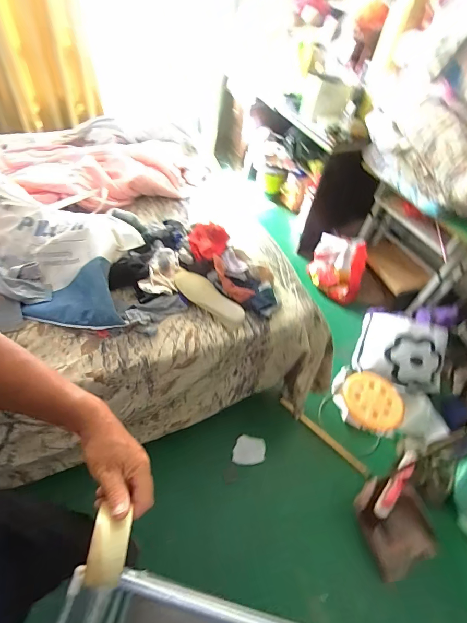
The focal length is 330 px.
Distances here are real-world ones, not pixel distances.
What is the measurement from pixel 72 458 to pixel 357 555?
1139 mm

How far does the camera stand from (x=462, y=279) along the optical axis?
5.729 ft

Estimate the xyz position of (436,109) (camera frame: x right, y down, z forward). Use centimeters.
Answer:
(82.9, -83.4, 138.3)

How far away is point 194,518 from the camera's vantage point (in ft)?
4.998

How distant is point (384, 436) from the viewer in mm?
1547

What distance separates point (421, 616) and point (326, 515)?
75.2 cm

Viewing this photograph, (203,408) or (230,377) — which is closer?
(230,377)

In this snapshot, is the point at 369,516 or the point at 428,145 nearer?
the point at 369,516

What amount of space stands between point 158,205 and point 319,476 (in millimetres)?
1371

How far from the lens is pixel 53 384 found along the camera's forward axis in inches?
15.76

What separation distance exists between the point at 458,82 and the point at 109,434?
1612mm

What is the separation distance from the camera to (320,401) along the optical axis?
1.612 meters

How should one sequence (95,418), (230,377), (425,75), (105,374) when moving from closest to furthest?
1. (95,418)
2. (105,374)
3. (230,377)
4. (425,75)

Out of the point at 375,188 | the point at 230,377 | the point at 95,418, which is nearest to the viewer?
the point at 95,418

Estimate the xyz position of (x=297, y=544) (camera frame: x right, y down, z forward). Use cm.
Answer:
(25.8, 96.0, 141.3)

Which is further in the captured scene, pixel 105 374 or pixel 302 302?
pixel 302 302

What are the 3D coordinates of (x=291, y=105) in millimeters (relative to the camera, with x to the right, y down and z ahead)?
(356, -1295, 2036)

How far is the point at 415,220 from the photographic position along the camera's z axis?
1.844 metres

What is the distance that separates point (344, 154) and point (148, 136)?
42.94 inches

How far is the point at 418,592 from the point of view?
1.723 meters

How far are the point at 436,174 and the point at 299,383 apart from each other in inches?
40.25

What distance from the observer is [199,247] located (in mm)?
1012

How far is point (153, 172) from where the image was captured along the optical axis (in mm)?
1329
